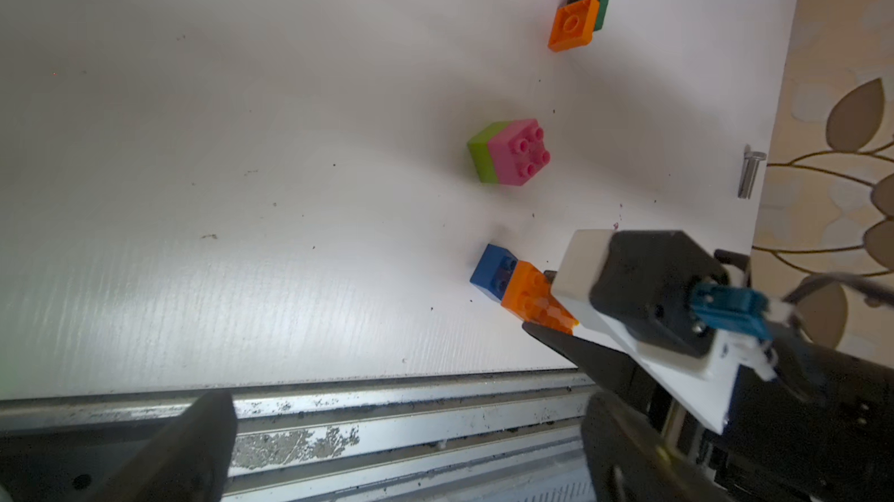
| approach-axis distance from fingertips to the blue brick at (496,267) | 6.2 in |
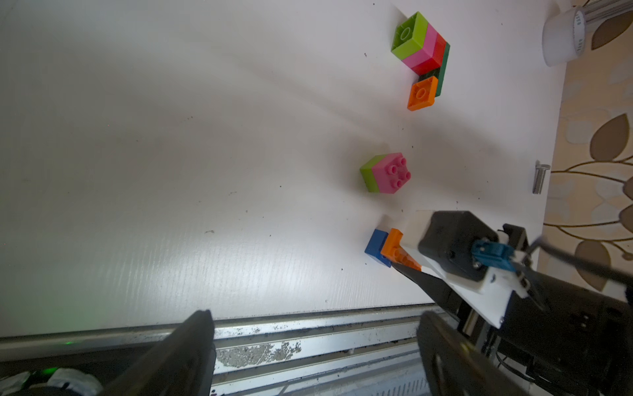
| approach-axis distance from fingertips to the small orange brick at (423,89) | 9.6 in |
